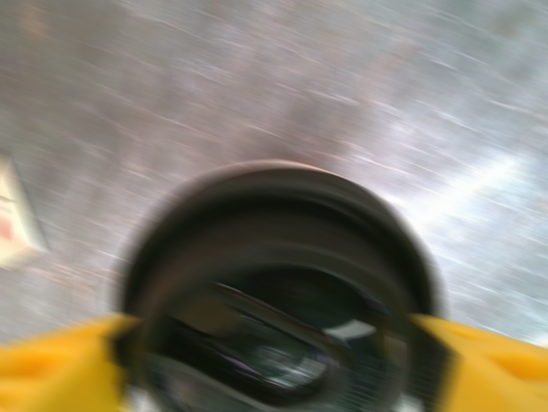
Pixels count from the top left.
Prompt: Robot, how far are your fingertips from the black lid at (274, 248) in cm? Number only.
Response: 3.5

